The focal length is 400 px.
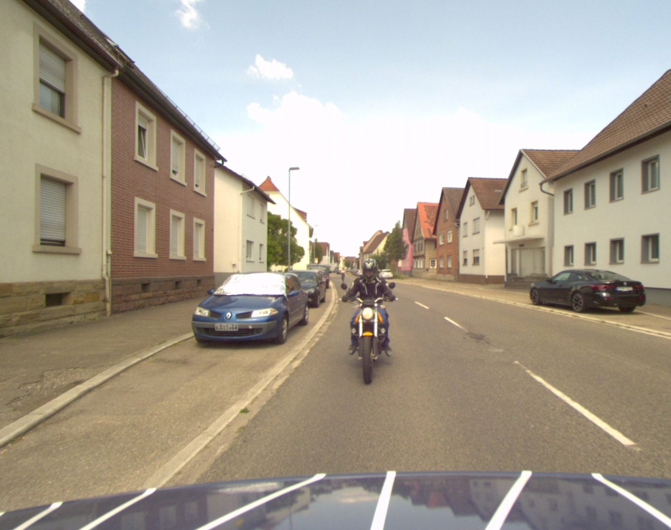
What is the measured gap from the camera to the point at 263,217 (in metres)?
32.3

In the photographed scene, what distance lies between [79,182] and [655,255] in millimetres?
18028

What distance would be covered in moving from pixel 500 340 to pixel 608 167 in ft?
38.7

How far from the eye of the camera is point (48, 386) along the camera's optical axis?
5.95m

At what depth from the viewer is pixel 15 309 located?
8867mm

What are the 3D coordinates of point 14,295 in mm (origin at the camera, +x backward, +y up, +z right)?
(-8852, -618, -6150)

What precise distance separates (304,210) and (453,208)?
29351mm

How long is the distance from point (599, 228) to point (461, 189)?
28.9 metres

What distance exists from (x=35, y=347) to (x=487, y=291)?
72.1 ft

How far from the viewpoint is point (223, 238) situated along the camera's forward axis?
84.9ft

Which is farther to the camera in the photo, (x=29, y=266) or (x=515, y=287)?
(x=515, y=287)

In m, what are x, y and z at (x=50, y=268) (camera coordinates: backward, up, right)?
(-9.89, -0.08, -6.17)

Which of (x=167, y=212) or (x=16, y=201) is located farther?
(x=167, y=212)

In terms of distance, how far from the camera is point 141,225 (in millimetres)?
14174

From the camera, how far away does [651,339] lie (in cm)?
779

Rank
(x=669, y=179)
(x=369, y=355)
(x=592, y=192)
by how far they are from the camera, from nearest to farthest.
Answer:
(x=369, y=355) < (x=669, y=179) < (x=592, y=192)

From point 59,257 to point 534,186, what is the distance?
22375 millimetres

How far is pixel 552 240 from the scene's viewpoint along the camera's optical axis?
67.7ft

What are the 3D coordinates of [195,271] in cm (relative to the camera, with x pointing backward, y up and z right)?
(-1828, -29, -582)

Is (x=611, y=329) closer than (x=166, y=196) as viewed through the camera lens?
Yes

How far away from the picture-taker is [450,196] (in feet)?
141

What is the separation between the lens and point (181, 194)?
16958 millimetres

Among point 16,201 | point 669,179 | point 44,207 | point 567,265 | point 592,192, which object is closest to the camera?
point 16,201
